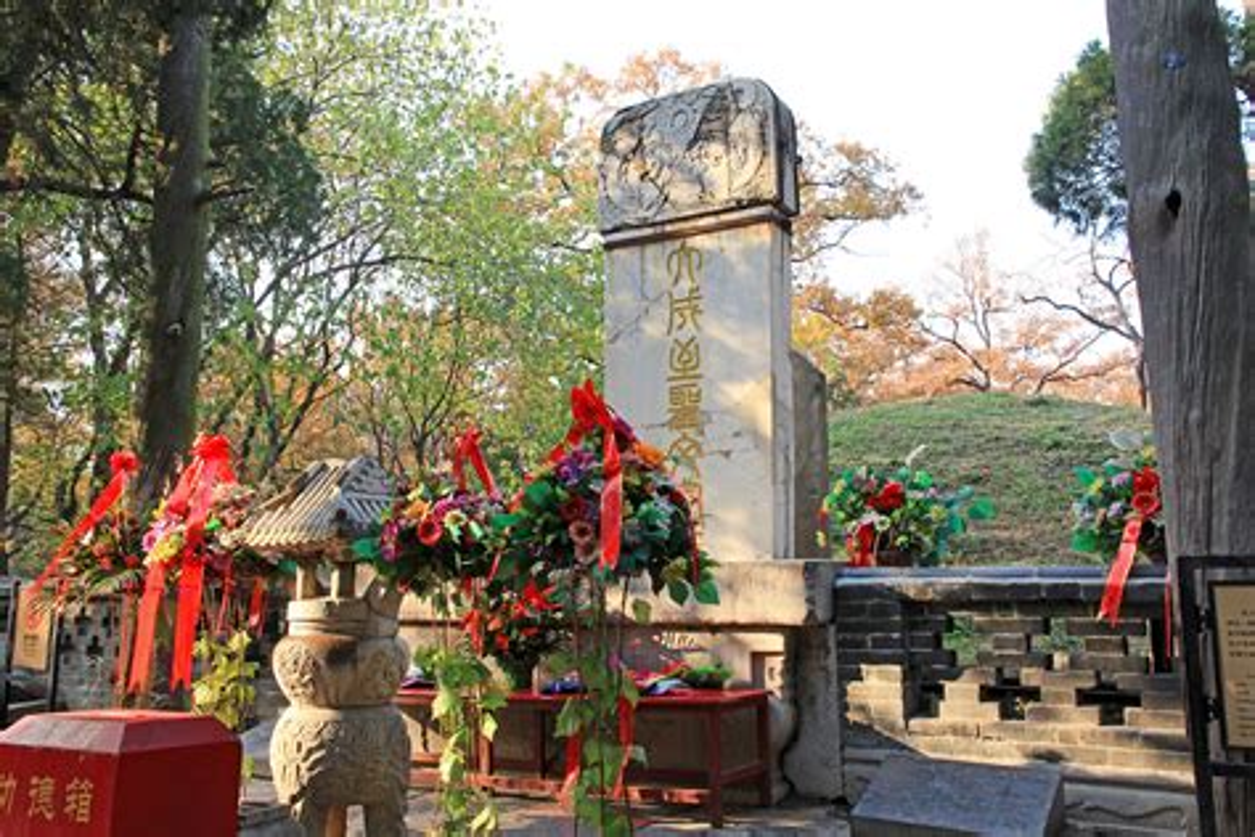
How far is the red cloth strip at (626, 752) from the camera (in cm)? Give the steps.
Opposite edges: (626, 697), (622, 799)
Actual span ≈ 30.9 cm
Span in pixels = sqrt((626 - 622)^2 + (799 - 697)^2) = 102 px
Focal length ≈ 1080 px
Depth = focal length * actual span / span in pixels = 1080 * 30.9 / 102 = 327.2 cm
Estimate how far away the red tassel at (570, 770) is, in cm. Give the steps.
Opposite edges: (577, 734), (566, 807)
Actual span ≈ 24.2 cm
Span in pixels = sqrt((577 - 566)^2 + (807 - 734)^2) = 74 px
Depth = focal length * actual span / span in pixels = 1080 * 24.2 / 74 = 353.2 cm
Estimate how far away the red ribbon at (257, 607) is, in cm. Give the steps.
Opposite edges: (259, 578), (254, 633)
Actual span ≈ 25.8 cm
Span in pixels = sqrt((259 - 254)^2 + (633 - 578)^2) = 55 px
Depth = focal length * actual span / span in pixels = 1080 * 25.8 / 55 = 506.6 cm
